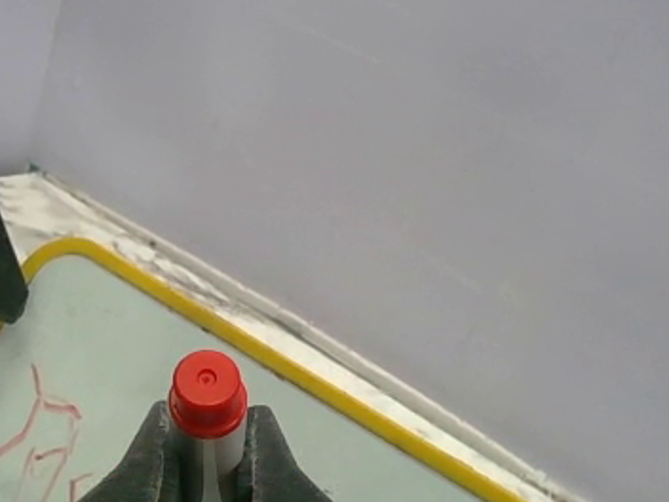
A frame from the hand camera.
Distance, the point at (164,444) to the point at (206,50), in millimetres? Just the number.
=> 646
What distance is the point at (73,248) from the camera at, in millimetres? Just the number.
=> 240
From this vantage point, how far off is the point at (206,50), in millimetres? Just the number.
=> 710
Tell me how far into the scene the point at (65,286) sits, measured from the camera. (Unit: millimetres) Just the number.
=> 236
What is the direct line distance between the point at (496,472) and the point at (458,187), in millimetres? Just the number.
=> 233
Checking: how far is the point at (19,12) from my camera right now, in millimetres? Just the number.
=> 732
